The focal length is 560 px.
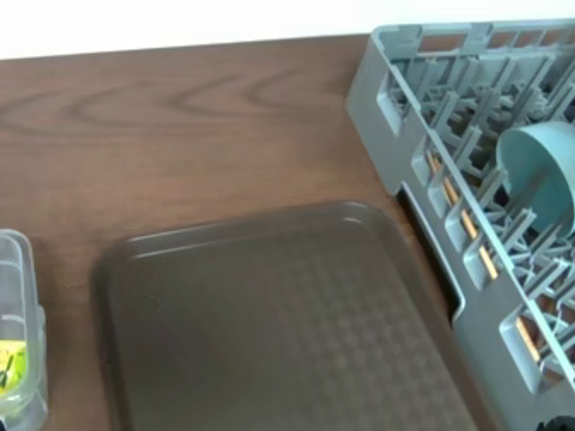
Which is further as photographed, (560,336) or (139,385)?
(560,336)

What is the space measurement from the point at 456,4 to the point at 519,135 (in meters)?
0.361

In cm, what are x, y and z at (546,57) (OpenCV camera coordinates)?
(32.7, -19.9, 71.7)

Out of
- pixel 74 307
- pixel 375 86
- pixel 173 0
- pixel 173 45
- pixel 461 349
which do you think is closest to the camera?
pixel 74 307

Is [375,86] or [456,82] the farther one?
[456,82]

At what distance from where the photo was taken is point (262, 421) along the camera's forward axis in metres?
0.437

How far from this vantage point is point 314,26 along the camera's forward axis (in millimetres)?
761

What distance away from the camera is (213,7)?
692 mm

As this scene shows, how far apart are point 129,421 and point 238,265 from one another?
6.76 inches

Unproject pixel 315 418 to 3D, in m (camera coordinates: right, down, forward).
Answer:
(0.023, 0.166, 0.446)

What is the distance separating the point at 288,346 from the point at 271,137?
25.8cm

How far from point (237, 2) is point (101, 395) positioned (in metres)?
0.492

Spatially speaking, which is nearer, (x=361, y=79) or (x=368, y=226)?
(x=368, y=226)

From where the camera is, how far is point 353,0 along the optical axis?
75.0cm

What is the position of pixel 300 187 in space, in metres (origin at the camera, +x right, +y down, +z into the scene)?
(0.013, -0.029, 0.600)

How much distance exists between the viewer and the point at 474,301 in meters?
0.505

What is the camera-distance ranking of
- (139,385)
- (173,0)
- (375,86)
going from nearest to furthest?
(139,385) → (375,86) → (173,0)

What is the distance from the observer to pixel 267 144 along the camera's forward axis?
632 millimetres

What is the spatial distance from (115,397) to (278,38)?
516mm

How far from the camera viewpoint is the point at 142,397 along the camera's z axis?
0.433m

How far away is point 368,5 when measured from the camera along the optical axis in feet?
2.512

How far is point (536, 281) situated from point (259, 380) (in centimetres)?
25.8

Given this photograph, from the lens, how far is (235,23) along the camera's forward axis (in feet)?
2.360
